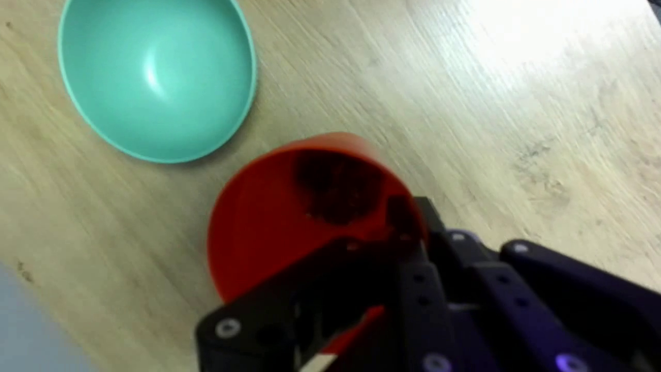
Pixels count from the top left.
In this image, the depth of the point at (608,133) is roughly 0.313 m.
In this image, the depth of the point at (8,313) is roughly 0.412 m.
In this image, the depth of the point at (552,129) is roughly 0.317 m.
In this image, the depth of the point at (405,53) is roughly 0.315 m.
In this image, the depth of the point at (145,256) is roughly 0.383 m.
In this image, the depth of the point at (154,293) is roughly 0.393 m.
